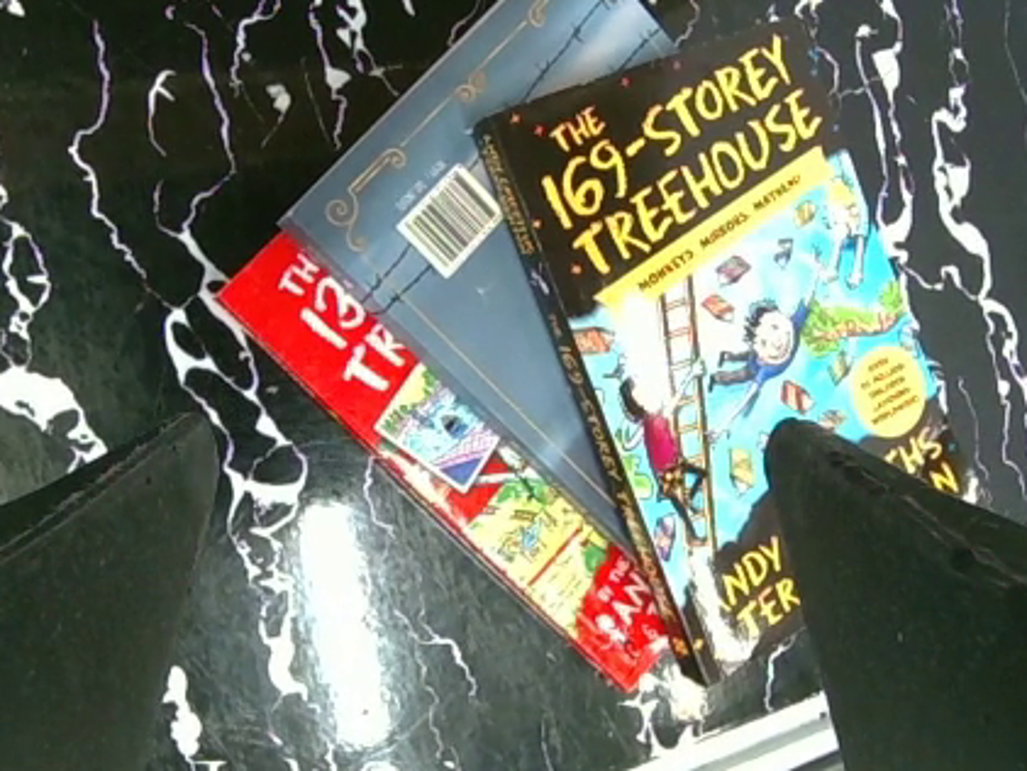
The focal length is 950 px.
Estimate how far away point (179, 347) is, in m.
0.301
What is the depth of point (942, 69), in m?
0.436
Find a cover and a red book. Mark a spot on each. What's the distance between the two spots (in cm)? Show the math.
Cover: at (689, 215), depth: about 31.5 cm
Red book: at (428, 440), depth: about 31.1 cm
Gap in the image plane: about 11.3 cm
Depth gap = 31.5 - 31.1 = 0.4 cm
Distance = sqrt(gap in the image plane^2 + depth gap^2) = sqrt(11.3^2 + 0.4^2) = 11.3 cm
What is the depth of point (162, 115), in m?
0.303
